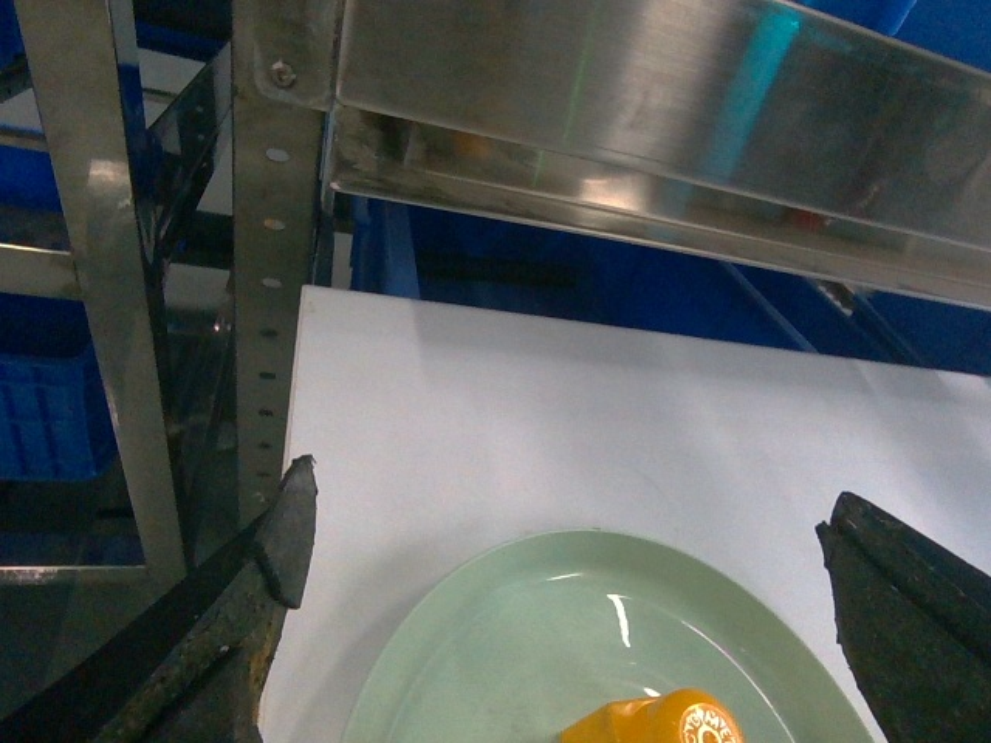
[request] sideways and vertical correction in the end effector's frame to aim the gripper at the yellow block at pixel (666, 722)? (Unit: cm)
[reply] The gripper should go 3.3 cm right and 8.9 cm down.
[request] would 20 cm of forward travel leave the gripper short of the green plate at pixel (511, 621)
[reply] no
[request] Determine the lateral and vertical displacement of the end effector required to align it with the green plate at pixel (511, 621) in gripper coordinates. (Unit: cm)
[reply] In the gripper's frame, pointing the fingers straight at the green plate at pixel (511, 621) calls for a shift of 0.7 cm left and 11.4 cm down.
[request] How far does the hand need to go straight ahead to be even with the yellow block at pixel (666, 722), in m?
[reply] Around 0.020 m to go.
